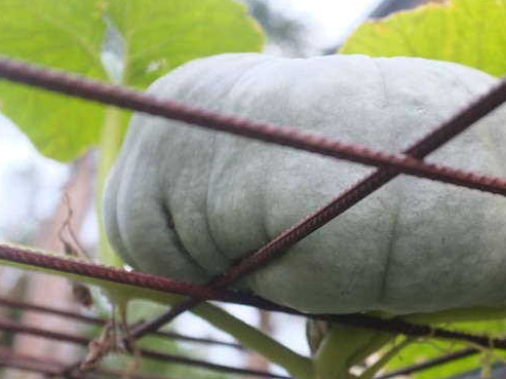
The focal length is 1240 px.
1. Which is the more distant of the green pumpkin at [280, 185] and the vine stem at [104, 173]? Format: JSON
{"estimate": "vine stem"}
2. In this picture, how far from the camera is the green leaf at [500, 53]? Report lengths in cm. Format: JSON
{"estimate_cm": 71.7}
